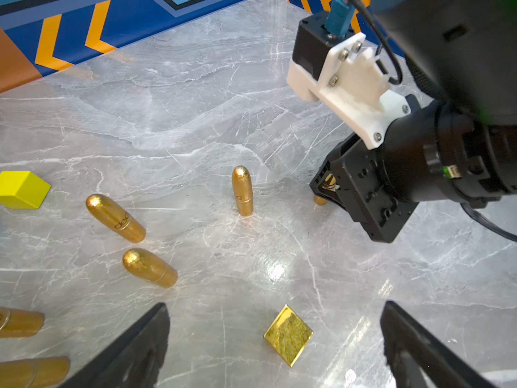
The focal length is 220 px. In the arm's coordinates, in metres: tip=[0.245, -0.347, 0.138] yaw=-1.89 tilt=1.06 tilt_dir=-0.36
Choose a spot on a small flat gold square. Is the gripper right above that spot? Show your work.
Small flat gold square: at (289, 335)
Where the gripper would land: (272, 322)
Offset right in the image ≈ 0.011 m
Offset up in the image ≈ -0.007 m
Image right, in the arm's axes = (cos(yaw), sin(yaw)) = (cos(-1.89), sin(-1.89)) = (-0.314, -0.949)
Image up, in the arm's axes = (-sin(yaw), cos(yaw)) = (0.949, -0.314)
Move = offset right · image right + offset up · image up = 0.011 · (-0.314, -0.949) + (-0.007) · (0.949, -0.314) = (-0.010, -0.008) m
Target = tip + move = (0.245, -0.347) + (-0.010, -0.008) = (0.235, -0.355) m
Distance to move = √((-0.010)² + (-0.008)²) = 0.013 m
Lined up (within 0.02 m)? 0.013 < 0.02, so yes
